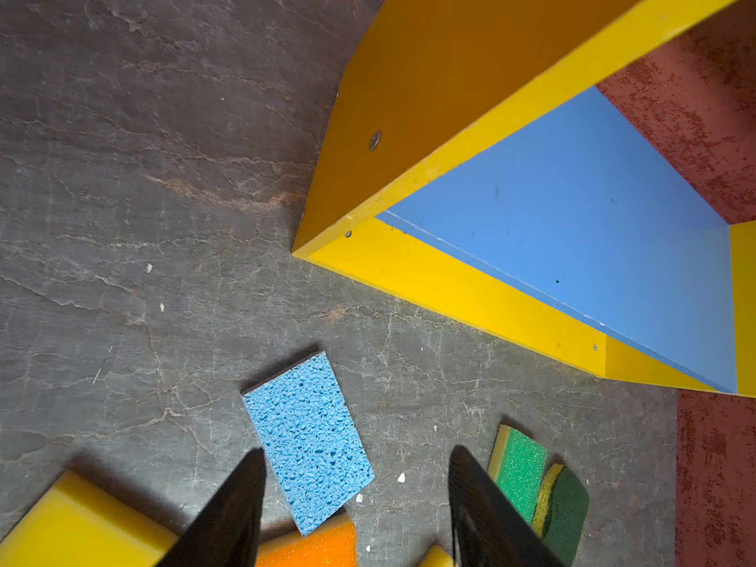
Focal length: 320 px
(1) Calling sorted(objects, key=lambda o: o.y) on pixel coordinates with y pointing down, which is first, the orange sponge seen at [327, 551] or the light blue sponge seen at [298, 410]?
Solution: the light blue sponge
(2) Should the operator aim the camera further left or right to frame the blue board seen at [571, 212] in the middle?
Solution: right
